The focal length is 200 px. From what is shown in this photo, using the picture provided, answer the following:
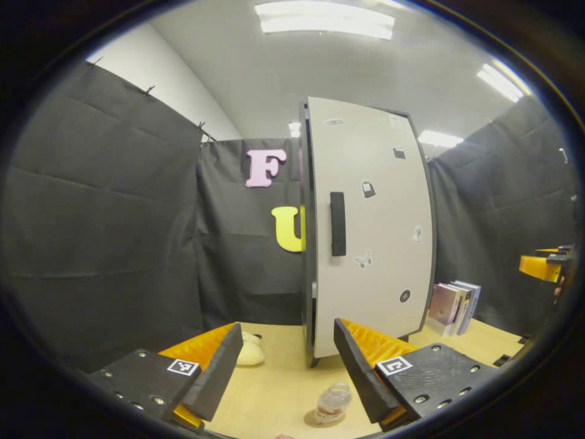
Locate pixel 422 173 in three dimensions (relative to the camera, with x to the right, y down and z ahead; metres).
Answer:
(0.345, -0.139, 0.421)

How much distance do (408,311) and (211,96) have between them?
258.7 cm

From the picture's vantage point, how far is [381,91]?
1.685m

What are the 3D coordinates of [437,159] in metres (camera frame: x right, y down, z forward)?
(1.322, -0.624, 1.338)

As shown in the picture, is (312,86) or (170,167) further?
(312,86)

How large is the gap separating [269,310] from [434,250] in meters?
0.814

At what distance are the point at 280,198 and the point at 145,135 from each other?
83.9 cm

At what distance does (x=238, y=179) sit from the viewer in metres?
1.118

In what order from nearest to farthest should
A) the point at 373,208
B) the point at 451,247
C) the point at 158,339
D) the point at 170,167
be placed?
the point at 373,208, the point at 158,339, the point at 170,167, the point at 451,247

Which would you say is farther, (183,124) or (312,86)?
(312,86)

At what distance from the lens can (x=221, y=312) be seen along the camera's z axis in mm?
887

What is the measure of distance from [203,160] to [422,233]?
1.191 meters

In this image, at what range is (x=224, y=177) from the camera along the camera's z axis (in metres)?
1.097

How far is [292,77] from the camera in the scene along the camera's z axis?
1.552 m

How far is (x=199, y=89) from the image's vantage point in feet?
4.611

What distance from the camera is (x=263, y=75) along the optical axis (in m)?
1.496

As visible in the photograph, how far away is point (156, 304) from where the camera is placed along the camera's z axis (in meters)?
0.595

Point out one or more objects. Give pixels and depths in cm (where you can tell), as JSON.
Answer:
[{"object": "cream plush toy", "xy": [251, 353], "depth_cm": 42.9}, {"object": "pale door", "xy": [372, 226], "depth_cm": 36.8}, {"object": "round brown coaster", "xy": [311, 419]}]
